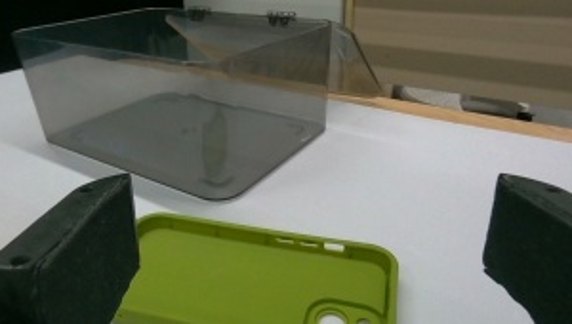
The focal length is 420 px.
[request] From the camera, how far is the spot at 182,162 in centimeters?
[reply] 28.2 cm
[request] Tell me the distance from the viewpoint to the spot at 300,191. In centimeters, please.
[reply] 29.6 cm
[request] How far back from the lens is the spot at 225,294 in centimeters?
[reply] 20.6 cm
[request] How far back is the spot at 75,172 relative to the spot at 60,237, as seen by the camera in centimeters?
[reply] 25.8 cm
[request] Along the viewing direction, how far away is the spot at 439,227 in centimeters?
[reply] 25.5 cm
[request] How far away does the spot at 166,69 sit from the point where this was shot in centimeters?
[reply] 25.2 cm
